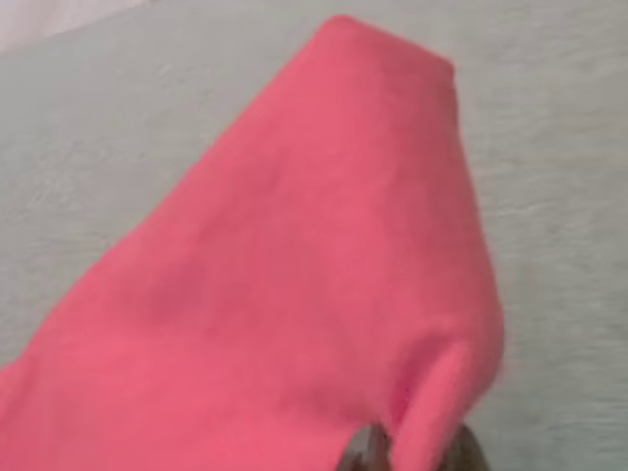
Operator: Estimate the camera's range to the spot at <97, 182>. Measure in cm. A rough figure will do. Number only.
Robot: 30
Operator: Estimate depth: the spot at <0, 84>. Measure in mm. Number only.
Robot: 409
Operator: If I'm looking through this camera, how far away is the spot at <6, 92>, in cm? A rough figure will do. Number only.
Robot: 40
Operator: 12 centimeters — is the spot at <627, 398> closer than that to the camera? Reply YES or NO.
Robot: NO
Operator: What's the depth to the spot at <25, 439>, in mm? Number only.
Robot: 178
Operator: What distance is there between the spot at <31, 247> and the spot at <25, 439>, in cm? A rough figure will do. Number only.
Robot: 13
